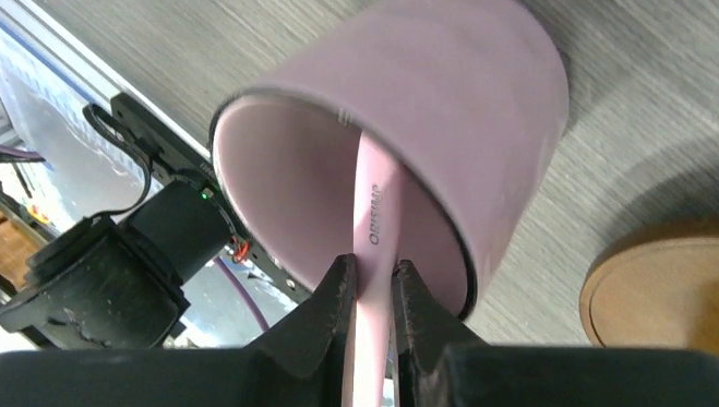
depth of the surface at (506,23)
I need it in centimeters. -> approximately 14.0 centimeters
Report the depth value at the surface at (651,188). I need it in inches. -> approximately 6.3 inches
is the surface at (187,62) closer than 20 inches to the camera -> yes
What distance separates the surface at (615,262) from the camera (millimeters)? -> approximately 160 millimeters
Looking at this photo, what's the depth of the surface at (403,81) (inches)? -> approximately 4.5 inches
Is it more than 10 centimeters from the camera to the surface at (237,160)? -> yes
